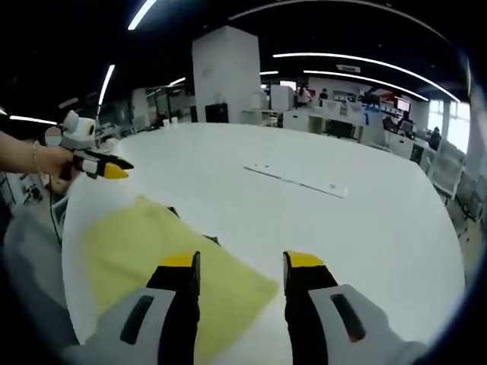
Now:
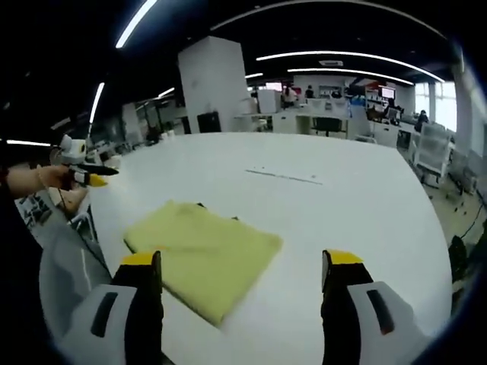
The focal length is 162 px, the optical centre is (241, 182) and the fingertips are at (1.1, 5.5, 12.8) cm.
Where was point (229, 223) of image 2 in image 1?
[206, 244]
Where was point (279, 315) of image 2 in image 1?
out of view
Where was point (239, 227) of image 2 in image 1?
[220, 255]
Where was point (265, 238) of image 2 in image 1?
[255, 280]
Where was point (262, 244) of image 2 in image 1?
[250, 288]
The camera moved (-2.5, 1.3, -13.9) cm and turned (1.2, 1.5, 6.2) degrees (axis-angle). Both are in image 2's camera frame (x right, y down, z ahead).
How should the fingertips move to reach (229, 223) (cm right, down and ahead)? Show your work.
Same point in image 1: (206, 244)
Lens distortion: too large to triangulate
Estimated depth ≈ 36.7 cm
Right of the camera ≈ -2.8 cm
Down from the camera ≈ 9.5 cm
Offset = (right, down, depth) − fingertips = (-2.8, 9.5, 36.7) − (1.1, 5.5, 12.8) = (-3.9, 4.0, 23.9) cm
Between the fingers? no
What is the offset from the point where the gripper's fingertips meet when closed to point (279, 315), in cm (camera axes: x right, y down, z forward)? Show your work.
Same point in image 1: out of view, so can't triangulate
Estimated depth ≈ 17.3 cm
Right of the camera ≈ 5.6 cm
Down from the camera ≈ 19.7 cm
Offset = (right, down, depth) − fingertips = (5.6, 19.7, 17.3) − (1.1, 5.5, 12.8) = (4.5, 14.2, 4.5) cm
Between the fingers? no
